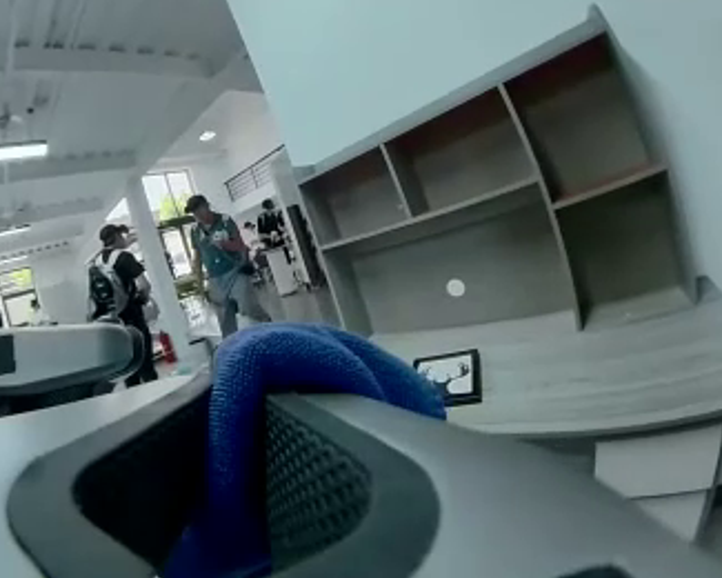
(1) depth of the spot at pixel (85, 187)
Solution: 11 ft
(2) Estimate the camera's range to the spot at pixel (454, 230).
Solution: 3 ft
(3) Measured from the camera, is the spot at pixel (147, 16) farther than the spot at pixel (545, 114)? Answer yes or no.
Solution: yes
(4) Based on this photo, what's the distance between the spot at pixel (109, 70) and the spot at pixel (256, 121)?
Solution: 7 ft
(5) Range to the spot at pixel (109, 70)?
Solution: 5 ft
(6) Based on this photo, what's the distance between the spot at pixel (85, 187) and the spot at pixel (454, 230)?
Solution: 15 ft
